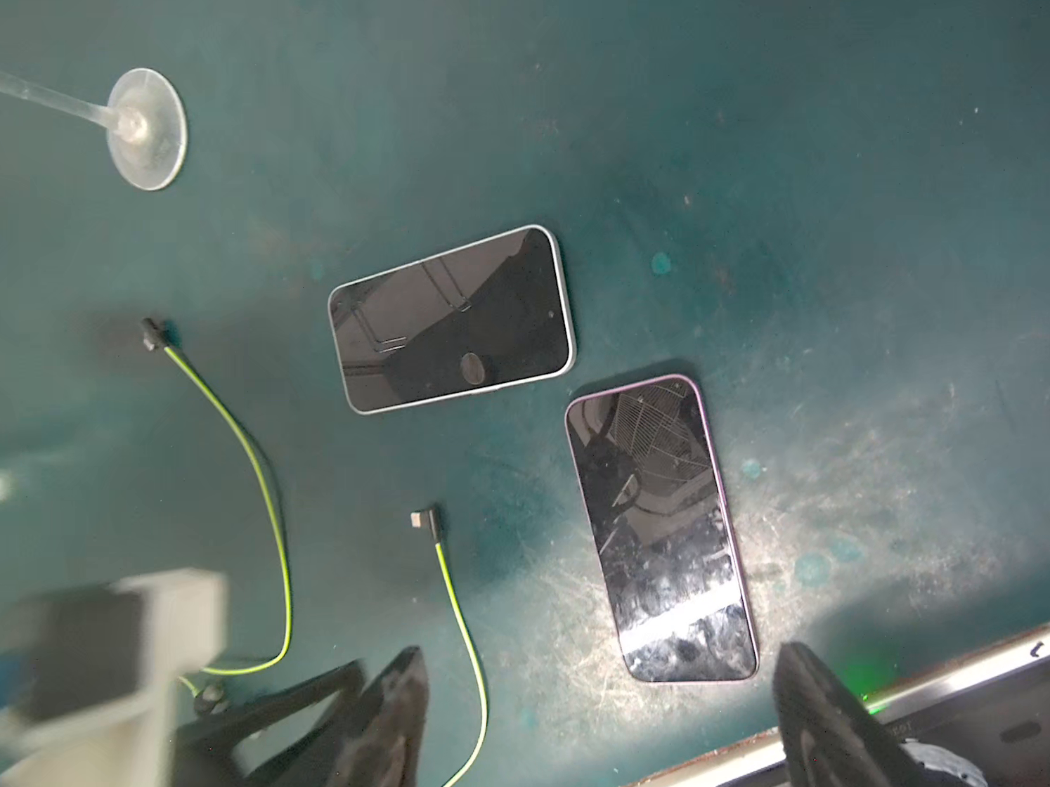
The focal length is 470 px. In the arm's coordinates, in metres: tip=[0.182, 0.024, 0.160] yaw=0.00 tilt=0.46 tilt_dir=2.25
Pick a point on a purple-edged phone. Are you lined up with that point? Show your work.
Purple-edged phone: pixel (649, 476)
Going straight down, the gripper lands at: (685, 483)
Gap right in the picture ≈ -0.019 m
Gap up in the picture ≈ 0.002 m
Picture right, in the arm's axes = (cos(yaw), sin(yaw)) = (cos(0.00), sin(0.00)) = (1.000, 0.000)
Picture up, in the arm's axes = (-sin(yaw), cos(yaw)) = (0.000, 1.000)
Move = gap right × picture right + gap up × picture up = -0.019 × (1.000, 0.000) + 0.002 × (0.000, 1.000) = (-0.019, 0.002) m
Target = tip + move = (0.182, 0.024) + (-0.019, 0.002) = (0.163, 0.026) m
Distance to move = √((-0.019)² + 0.002²) = 0.019 m
Lined up (within 0.02 m)? 0.019 < 0.02, so yes
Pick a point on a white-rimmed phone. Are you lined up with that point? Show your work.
White-rimmed phone: pixel (457, 324)
Going straight down, the gripper lands at: (685, 483)
Gap right in the picture ≈ -0.129 m
Gap up in the picture ≈ 0.076 m
Picture right, in the arm's axes = (cos(yaw), sin(yaw)) = (cos(0.00), sin(0.00)) = (1.000, 0.000)
Picture up, in the arm's axes = (-sin(yaw), cos(yaw)) = (0.000, 1.000)
Move = gap right × picture right + gap up × picture up = -0.129 × (1.000, 0.000) + 0.076 × (0.000, 1.000) = (-0.129, 0.076) m
Target = tip + move = (0.182, 0.024) + (-0.129, 0.076) = (0.053, 0.100) m
Distance to move = √((-0.129)² + 0.076²) = 0.150 m
Lined up (within 0.02 m)? 0.150 ≥ 0.02, so no
